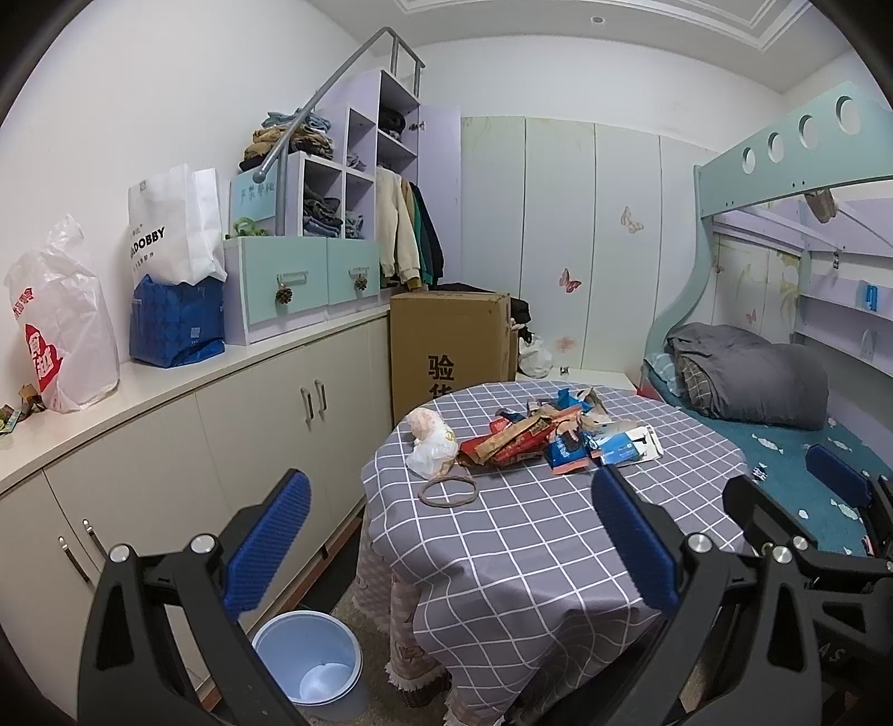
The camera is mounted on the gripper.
What gripper opening do I need for the crumpled white bag? (Unit: m)
0.059 m.
